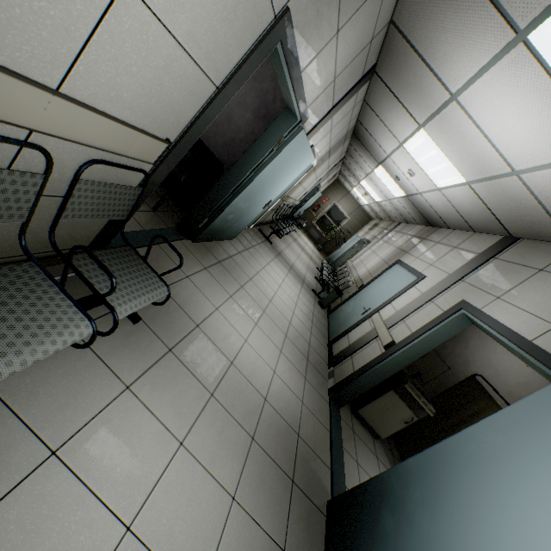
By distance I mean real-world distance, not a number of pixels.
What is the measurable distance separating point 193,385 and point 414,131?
438 cm

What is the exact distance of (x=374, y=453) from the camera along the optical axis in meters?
3.83

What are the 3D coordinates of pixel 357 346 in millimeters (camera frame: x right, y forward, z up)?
(1338, 4484, -1156)

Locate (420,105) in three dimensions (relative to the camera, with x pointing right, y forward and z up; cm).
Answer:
(178, 337, 208)

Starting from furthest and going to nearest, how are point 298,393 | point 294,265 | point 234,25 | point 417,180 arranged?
point 294,265 → point 417,180 → point 298,393 → point 234,25

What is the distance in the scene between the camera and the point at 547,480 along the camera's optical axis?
1.46m

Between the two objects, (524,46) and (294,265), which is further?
(294,265)

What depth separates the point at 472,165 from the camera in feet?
11.1

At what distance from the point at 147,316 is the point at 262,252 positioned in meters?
4.14

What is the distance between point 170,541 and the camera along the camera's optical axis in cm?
140

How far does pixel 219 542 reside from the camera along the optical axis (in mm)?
1564

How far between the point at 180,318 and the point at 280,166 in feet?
7.87

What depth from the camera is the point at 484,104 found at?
2512mm

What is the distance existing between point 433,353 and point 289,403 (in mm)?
2592

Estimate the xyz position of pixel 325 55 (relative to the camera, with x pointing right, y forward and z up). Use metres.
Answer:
(0.42, 2.36, 1.89)

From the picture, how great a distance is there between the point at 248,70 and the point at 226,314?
7.81ft

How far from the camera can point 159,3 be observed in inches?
41.2

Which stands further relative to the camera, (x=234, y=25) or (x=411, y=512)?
(x=411, y=512)

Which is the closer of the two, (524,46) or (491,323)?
(524,46)

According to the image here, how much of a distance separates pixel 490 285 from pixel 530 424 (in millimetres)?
2065

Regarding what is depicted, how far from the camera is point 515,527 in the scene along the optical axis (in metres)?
1.40

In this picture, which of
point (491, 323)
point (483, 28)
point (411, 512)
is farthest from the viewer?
point (491, 323)

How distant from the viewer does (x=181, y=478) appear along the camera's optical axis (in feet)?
5.37
